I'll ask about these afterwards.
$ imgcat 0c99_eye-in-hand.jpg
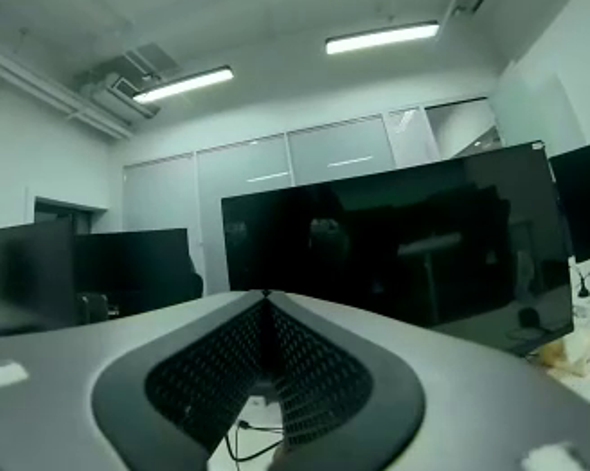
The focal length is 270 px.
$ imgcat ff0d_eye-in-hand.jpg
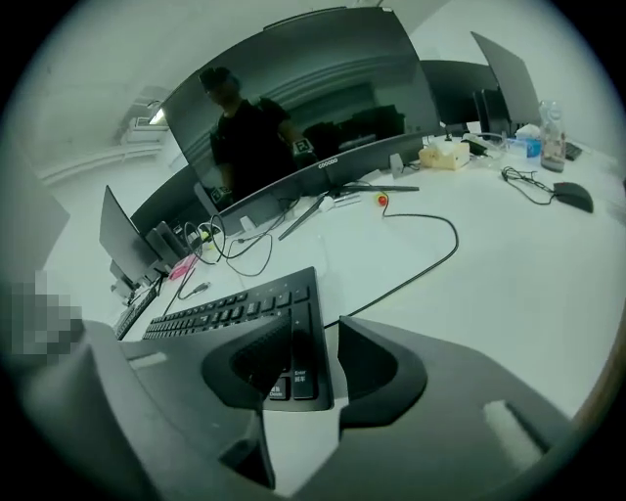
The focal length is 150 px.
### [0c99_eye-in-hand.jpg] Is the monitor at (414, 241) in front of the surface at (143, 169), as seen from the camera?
yes

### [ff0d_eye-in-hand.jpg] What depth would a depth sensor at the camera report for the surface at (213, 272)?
0.38 meters

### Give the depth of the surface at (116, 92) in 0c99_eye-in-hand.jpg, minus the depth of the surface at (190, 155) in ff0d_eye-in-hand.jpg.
2.20 meters

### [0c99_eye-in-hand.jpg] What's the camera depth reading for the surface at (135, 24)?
2.04 meters

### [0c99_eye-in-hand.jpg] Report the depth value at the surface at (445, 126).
2.80 meters

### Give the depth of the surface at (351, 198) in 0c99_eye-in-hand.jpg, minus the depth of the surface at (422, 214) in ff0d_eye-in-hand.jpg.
0.23 meters

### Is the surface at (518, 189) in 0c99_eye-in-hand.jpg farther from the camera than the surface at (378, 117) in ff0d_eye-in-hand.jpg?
yes

